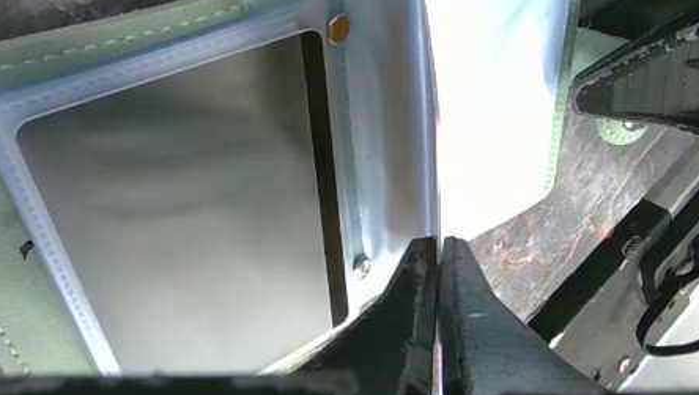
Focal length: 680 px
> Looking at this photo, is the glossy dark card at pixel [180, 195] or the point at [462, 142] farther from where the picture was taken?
the point at [462, 142]
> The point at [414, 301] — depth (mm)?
about 104mm
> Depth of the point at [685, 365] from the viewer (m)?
about 0.459m
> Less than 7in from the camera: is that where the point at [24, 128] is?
yep
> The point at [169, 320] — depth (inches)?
about 6.3in
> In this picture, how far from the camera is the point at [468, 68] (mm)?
about 172mm
